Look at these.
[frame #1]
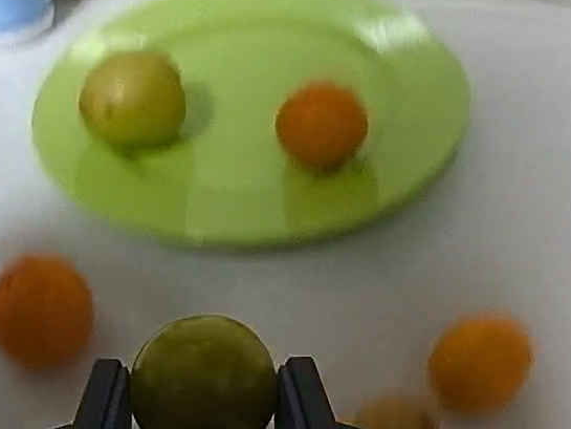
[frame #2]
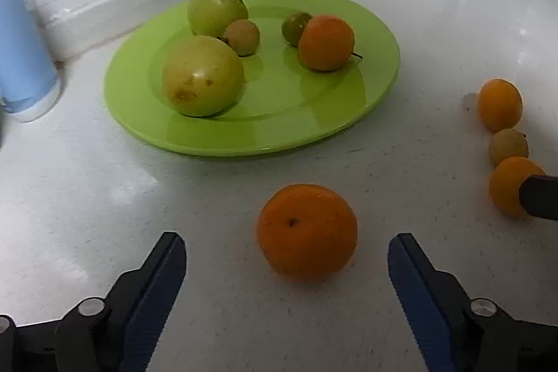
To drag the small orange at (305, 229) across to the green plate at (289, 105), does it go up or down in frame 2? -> up
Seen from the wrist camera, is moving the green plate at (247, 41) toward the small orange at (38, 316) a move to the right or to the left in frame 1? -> left
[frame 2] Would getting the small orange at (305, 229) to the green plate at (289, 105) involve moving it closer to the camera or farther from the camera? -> farther
